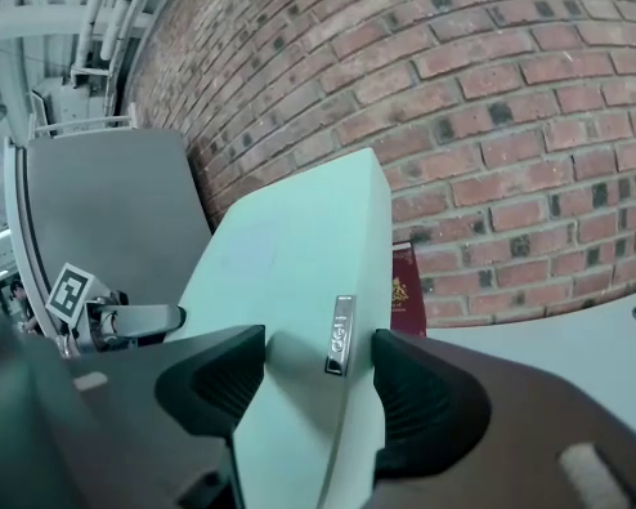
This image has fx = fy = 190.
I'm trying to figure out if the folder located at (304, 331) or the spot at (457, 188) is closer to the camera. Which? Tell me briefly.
Closer: the folder located at (304, 331)

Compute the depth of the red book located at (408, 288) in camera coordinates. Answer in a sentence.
The camera is 351 millimeters from the red book located at (408, 288).

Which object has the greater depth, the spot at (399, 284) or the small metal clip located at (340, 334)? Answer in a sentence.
It would be the spot at (399, 284).

